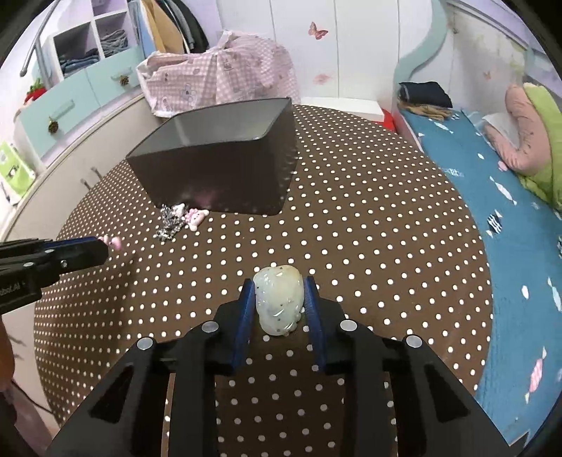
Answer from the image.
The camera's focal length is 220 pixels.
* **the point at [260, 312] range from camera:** 12 centimetres
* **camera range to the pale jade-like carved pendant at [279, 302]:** 11 centimetres
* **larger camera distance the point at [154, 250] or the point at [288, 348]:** the point at [154, 250]
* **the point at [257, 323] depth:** 12 centimetres
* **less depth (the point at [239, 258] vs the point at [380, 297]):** the point at [380, 297]
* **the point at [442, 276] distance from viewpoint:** 12 centimetres
